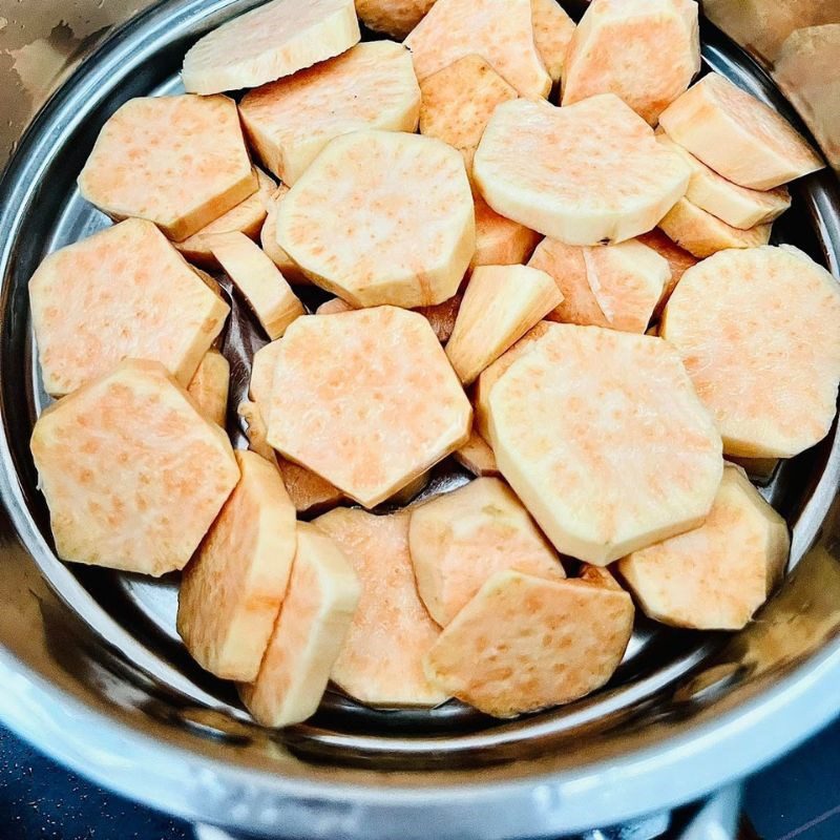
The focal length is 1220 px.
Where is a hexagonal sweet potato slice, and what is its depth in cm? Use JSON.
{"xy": [605, 441], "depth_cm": 29.0}
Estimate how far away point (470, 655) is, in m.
0.28
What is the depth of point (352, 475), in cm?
29.4
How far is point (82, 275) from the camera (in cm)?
31.9
